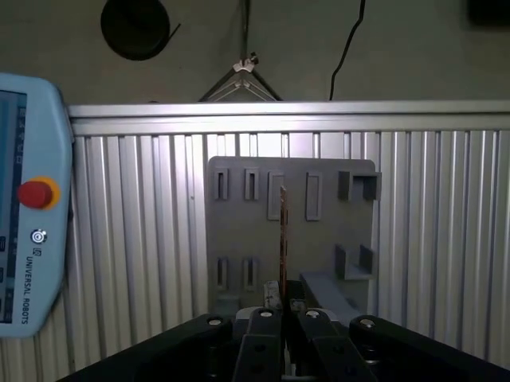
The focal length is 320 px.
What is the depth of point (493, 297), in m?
0.424
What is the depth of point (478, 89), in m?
1.229
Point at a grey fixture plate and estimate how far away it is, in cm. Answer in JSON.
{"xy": [240, 231], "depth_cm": 38.7}
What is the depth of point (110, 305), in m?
0.393
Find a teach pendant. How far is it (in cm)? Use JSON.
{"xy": [28, 231], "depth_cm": 34.6}
